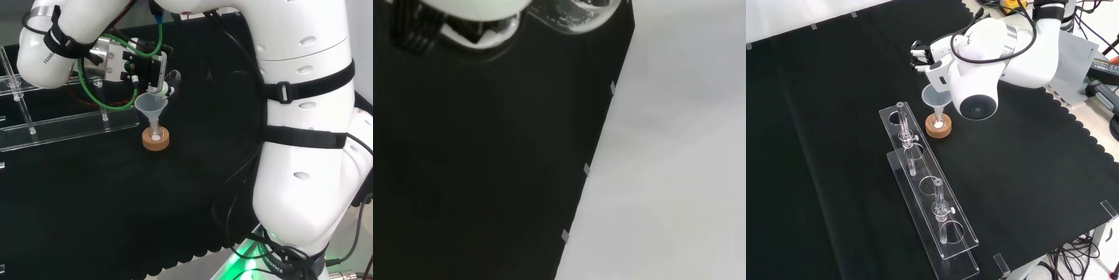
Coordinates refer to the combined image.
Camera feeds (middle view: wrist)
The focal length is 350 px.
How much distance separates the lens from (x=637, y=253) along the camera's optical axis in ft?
2.312

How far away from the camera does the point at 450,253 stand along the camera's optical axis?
440mm

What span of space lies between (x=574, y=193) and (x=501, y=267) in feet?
0.925

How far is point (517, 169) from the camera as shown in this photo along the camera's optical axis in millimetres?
562

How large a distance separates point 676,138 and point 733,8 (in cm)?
40.7

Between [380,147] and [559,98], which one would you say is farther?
[559,98]

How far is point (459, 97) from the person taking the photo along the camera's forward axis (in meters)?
0.420

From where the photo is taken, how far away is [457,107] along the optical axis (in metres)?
0.419

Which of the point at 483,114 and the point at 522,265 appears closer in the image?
the point at 483,114

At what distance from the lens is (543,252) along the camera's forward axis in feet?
2.251

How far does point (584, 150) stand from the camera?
2.710ft

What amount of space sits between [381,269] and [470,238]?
13.4 cm

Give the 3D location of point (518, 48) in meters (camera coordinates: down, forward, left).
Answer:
(-0.135, 0.523, 0.062)

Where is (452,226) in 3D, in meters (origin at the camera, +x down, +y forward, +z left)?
(0.105, 0.437, 0.133)

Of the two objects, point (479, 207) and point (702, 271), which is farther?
point (702, 271)

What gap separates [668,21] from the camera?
1017 mm

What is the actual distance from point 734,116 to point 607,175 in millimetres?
302

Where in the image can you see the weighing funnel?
(578,15)
